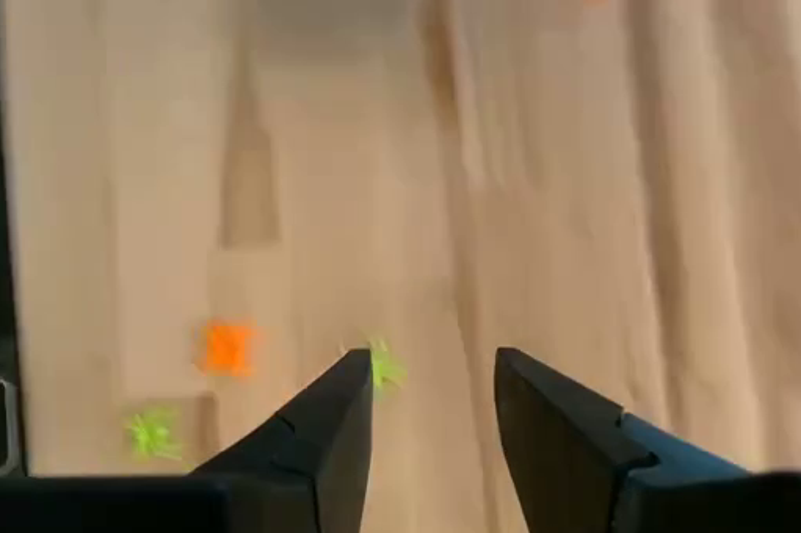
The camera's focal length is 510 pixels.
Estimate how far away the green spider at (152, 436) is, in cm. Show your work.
True size ≈ 2.3 cm
Endpoints: (148, 410), (156, 456)
Size in the image = √((156 - 148)² + (456 - 410)²) = 47 px
Distance = focal length · true size / size in the image = 510 · 2.3 / 47 = 25.0 cm
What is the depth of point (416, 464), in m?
0.249
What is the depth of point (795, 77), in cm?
25.4
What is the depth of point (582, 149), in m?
0.253
